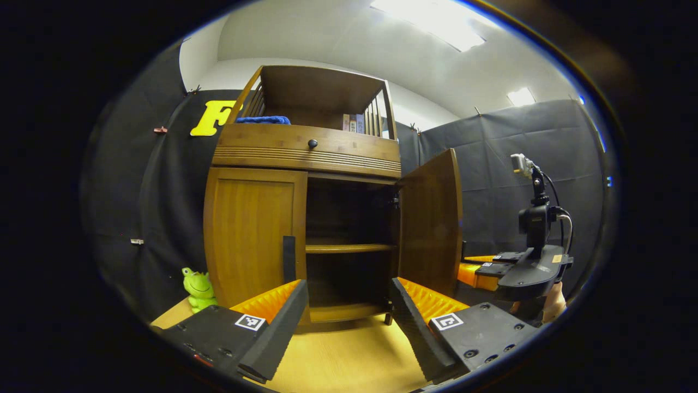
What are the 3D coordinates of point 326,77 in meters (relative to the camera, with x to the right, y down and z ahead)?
(-0.095, -0.631, 0.609)

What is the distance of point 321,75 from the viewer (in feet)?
1.946

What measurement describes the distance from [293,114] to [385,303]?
1109 millimetres

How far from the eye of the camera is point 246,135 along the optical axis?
1.347 ft

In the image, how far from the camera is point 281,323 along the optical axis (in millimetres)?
73

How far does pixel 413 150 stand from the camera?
1258 millimetres

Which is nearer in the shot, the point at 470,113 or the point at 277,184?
the point at 277,184

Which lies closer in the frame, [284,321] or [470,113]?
[284,321]

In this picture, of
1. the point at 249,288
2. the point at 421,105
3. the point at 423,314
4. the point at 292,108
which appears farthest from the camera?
the point at 421,105

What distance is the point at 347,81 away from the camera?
63.7 centimetres

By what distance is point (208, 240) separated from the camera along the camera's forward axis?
0.337 m

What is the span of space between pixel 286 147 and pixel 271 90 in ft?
1.864

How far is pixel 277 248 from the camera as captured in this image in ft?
1.334

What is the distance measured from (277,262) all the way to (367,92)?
895 mm

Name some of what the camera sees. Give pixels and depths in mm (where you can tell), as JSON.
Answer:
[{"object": "green frog toy", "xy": [197, 284]}, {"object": "shoe cabinet", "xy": [305, 153], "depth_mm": 454}]

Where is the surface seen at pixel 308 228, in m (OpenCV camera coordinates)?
(-0.178, 0.150, 0.772)

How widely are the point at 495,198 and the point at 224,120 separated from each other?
1.714 m

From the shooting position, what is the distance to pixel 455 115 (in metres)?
2.114
